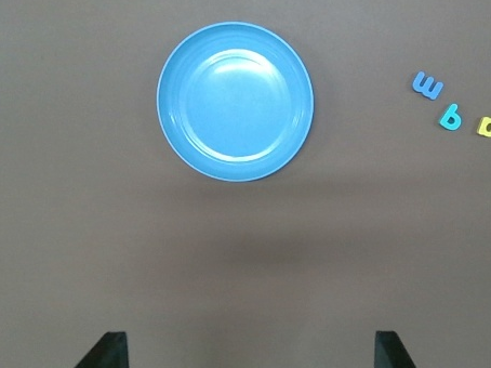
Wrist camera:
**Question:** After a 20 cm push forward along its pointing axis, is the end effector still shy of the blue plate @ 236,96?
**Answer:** Yes

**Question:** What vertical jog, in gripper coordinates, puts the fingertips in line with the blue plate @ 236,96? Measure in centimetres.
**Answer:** 13.9 up

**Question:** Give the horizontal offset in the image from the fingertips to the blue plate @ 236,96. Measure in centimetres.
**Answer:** 4.6 left

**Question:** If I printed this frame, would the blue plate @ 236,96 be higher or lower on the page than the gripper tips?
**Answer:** Higher

